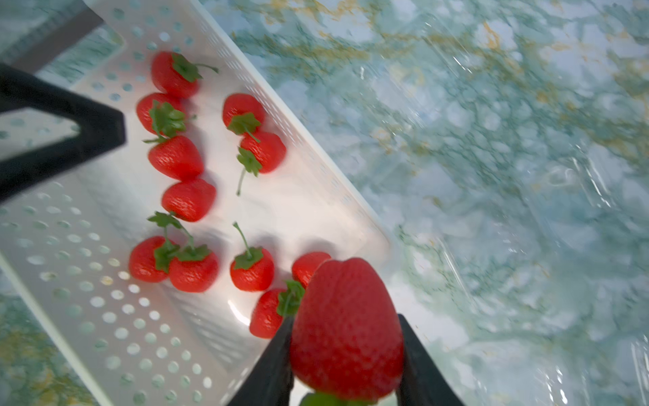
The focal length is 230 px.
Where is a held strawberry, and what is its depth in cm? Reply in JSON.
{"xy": [347, 315], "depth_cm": 7.5}
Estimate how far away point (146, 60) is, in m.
0.224
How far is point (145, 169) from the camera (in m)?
0.244
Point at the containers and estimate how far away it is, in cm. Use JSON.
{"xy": [593, 183], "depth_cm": 27.3}
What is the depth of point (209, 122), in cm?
25.2
